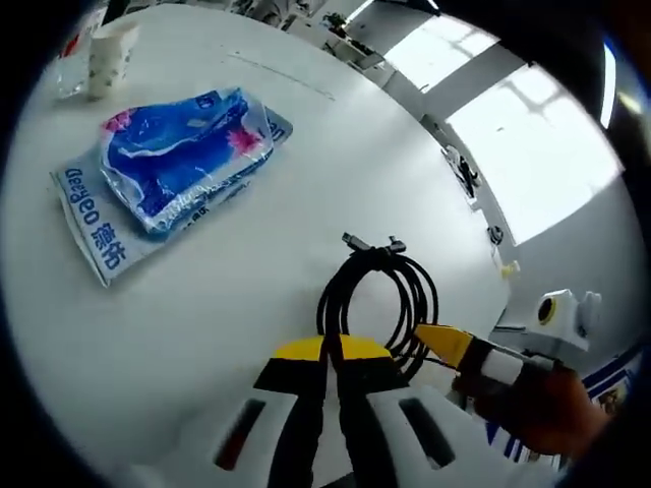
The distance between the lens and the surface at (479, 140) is 72.1 in.
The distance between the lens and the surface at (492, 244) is 43.0 in.
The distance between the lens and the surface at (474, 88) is 69.4 in.
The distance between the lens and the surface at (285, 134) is 7.6 in.
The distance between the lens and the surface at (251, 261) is 5.8 in.
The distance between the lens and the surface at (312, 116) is 11.6 in.
